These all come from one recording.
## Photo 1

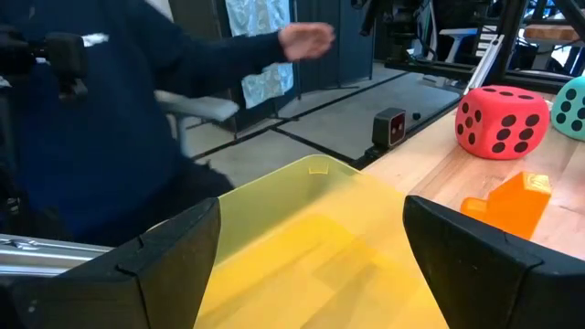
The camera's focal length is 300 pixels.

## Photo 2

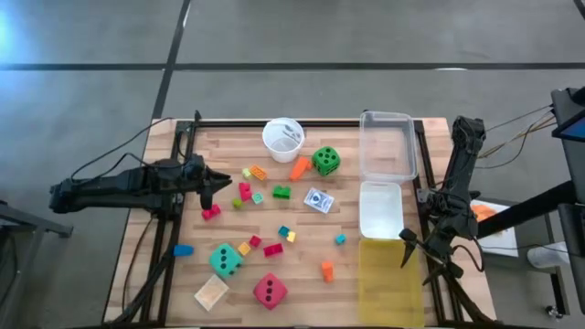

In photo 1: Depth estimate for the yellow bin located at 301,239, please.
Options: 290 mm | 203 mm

290 mm

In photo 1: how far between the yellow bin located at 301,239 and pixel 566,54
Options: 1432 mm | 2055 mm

2055 mm

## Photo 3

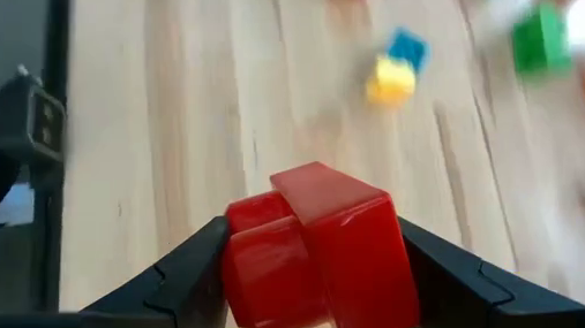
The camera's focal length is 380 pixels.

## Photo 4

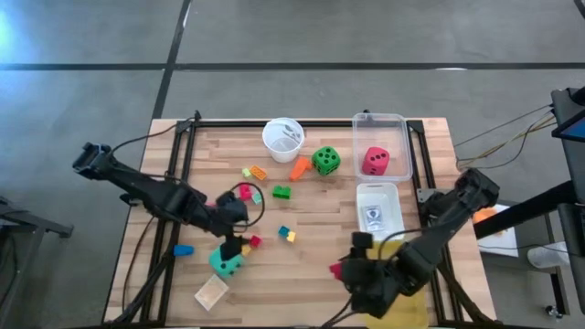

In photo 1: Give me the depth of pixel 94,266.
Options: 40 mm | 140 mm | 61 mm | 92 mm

61 mm

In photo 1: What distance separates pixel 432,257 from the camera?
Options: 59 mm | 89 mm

89 mm

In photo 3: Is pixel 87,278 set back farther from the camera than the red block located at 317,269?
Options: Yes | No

Yes

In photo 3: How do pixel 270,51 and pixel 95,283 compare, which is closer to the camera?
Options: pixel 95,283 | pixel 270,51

pixel 95,283

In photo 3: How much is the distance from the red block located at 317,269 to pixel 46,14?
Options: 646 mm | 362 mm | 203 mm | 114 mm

362 mm

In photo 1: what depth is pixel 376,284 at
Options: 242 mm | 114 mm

242 mm

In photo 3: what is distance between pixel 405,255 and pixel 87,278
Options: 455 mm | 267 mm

267 mm

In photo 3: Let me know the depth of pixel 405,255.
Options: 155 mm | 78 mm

78 mm

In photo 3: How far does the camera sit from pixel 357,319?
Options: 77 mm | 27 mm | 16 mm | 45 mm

77 mm

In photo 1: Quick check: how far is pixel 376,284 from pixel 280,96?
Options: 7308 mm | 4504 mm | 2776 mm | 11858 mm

2776 mm

